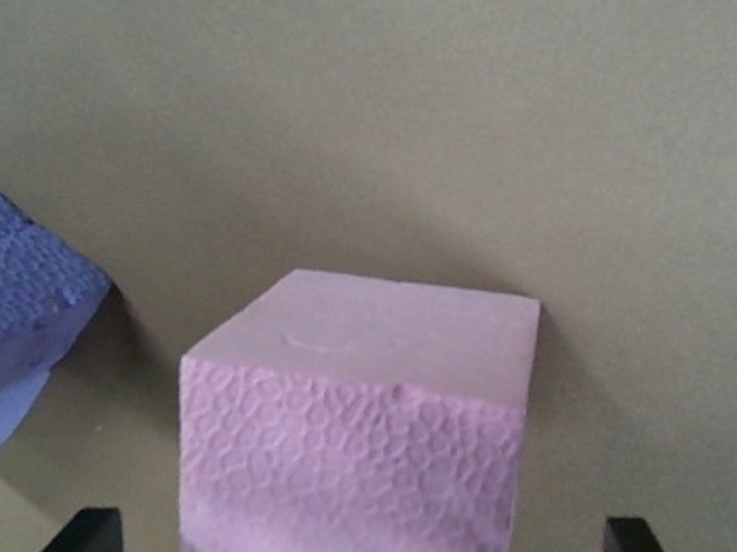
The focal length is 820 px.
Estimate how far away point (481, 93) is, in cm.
18.2
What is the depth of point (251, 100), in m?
0.192
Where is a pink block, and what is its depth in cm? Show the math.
Location: (354, 407)
Opposite edges: (182, 462), (513, 502)
Span in the image = √((513 - 182)² + (502 - 462)²) = 333 px
Real span ≈ 5.8 cm
Depth = focal length · real span / span in the image = 820 · 5.8 / 333 = 14.3 cm
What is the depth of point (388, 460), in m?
0.136
